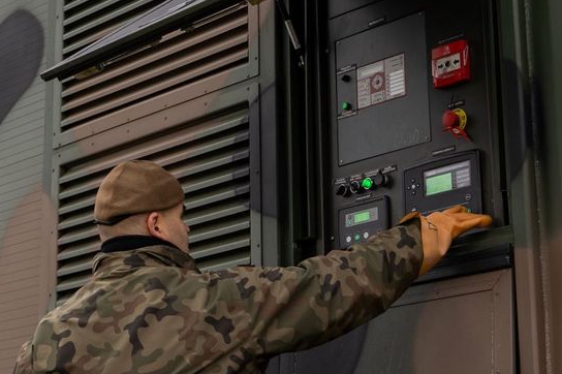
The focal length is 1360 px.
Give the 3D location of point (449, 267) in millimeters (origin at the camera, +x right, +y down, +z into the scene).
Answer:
(446, 211, 3593)

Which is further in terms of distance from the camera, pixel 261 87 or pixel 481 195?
pixel 261 87

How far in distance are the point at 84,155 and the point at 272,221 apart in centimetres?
110

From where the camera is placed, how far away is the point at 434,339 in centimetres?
357

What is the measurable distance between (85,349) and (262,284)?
44 cm

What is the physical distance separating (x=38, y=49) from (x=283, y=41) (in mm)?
1546

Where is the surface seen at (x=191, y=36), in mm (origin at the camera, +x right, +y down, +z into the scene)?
(-305, -513, 4621)

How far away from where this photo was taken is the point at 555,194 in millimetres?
3391

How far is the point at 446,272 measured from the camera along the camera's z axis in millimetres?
3597

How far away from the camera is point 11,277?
207 inches

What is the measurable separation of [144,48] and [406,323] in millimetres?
1394

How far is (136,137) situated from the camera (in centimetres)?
472

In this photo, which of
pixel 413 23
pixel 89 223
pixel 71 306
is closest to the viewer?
pixel 71 306

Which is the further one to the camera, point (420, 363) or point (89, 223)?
point (89, 223)

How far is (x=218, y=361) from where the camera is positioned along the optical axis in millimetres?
3098

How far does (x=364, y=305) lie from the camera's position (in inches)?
126

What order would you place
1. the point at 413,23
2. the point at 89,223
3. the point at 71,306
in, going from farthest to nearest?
1. the point at 89,223
2. the point at 413,23
3. the point at 71,306

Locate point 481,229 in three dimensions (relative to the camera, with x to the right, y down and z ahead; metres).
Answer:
(0.52, 0.11, 3.51)

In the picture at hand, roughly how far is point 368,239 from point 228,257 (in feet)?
2.99

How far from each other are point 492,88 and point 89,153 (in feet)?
5.99

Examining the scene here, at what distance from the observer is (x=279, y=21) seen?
4.24 metres

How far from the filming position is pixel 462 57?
3659mm

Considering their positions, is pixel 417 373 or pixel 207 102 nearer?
pixel 417 373
